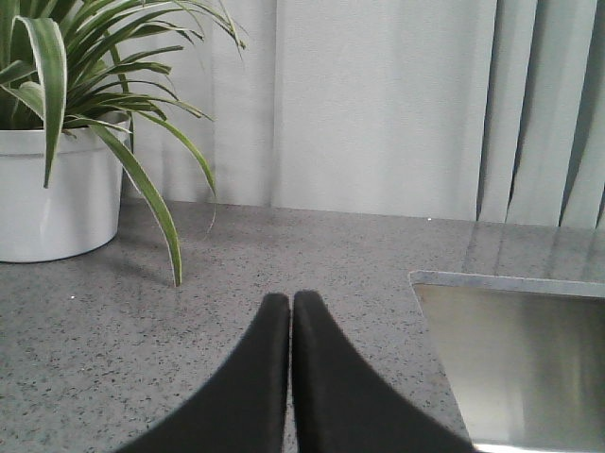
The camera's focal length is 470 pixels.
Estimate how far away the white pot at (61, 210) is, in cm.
47.0
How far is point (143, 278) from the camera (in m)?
0.440
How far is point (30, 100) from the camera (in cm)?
35.5
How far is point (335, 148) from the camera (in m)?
0.635
